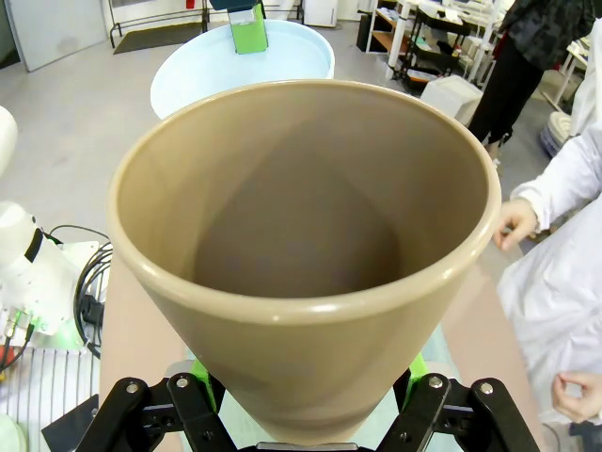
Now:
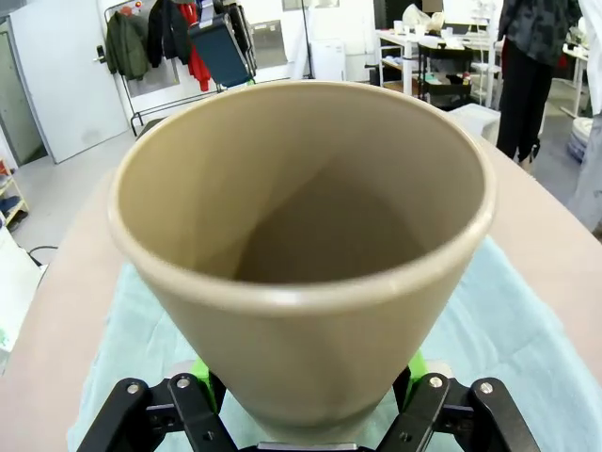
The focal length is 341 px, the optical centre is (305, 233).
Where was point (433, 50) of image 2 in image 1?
[430, 19]
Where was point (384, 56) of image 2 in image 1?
[379, 6]
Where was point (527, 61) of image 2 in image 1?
[521, 60]
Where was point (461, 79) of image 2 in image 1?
[451, 49]
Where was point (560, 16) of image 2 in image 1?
[567, 30]
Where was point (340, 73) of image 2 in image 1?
[331, 11]
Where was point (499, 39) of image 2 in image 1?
[500, 30]
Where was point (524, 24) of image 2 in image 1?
[529, 28]
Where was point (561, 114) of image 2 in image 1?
[540, 98]
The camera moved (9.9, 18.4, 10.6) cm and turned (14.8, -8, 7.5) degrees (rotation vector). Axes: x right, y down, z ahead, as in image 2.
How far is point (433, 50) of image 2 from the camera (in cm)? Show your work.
Match in image 1: (430, 19)
Lens distortion: too large to triangulate
Depth by eye ≈ 200.5 cm
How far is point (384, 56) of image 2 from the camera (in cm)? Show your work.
Match in image 1: (379, 6)
Lens distortion: too large to triangulate
Depth by eye ≈ 270.0 cm
